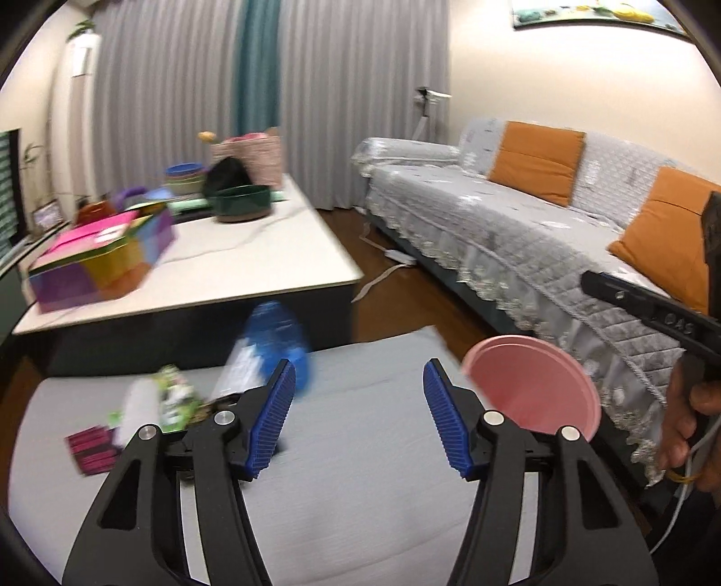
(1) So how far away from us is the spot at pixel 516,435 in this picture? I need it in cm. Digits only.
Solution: 6.2
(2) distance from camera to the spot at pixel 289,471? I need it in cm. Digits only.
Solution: 21.4
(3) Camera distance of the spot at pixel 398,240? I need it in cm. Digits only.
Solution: 137.9
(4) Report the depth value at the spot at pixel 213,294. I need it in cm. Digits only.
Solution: 28.4
